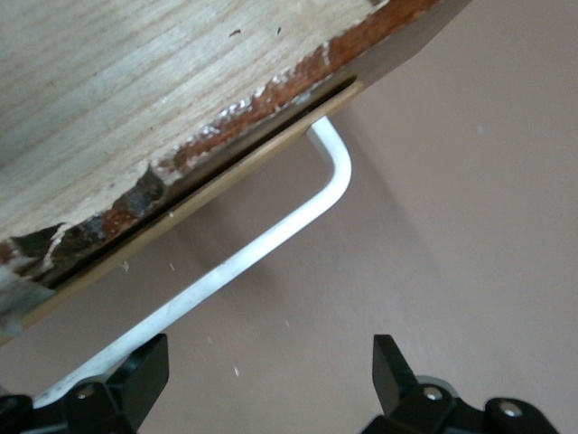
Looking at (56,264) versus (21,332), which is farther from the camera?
(21,332)

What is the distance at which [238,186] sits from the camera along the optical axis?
0.282 metres

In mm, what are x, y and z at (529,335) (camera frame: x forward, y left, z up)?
(303, -208, -100)

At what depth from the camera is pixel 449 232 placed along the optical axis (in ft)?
0.982

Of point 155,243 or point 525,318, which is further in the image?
point 525,318

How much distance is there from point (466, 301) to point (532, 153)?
14.7 cm

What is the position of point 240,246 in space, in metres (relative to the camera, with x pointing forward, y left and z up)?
(0.279, 0.041, -0.020)

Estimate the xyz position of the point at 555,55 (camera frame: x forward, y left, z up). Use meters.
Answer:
(0.320, -0.243, 0.152)

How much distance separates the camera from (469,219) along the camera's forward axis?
30.2 centimetres

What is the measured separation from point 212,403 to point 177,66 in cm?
24.0

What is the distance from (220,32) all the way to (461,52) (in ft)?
0.813

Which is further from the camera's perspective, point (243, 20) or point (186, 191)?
point (243, 20)

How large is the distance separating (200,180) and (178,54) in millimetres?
70

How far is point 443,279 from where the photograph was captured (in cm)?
29.7

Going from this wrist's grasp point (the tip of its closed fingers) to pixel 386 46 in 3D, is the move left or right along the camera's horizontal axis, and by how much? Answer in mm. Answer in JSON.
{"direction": "right", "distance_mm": 45}

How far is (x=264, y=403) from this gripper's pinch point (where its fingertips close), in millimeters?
138

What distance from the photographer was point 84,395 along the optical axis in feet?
0.335

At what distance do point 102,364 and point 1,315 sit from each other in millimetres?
38

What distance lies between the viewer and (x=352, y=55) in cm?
11.3

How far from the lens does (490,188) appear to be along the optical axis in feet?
1.003

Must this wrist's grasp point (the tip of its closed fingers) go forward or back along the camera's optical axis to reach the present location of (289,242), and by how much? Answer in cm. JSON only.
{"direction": "forward", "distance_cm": 12.0}

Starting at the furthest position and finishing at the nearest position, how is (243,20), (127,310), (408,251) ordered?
1. (408,251)
2. (127,310)
3. (243,20)

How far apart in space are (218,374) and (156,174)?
8.37 inches

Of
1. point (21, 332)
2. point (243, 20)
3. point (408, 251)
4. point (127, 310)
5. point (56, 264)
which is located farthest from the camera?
point (408, 251)

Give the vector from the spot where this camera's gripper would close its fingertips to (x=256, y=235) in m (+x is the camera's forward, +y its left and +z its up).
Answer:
(0.117, 0.018, 0.051)

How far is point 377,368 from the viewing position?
0.141m

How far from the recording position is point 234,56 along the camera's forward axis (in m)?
0.157
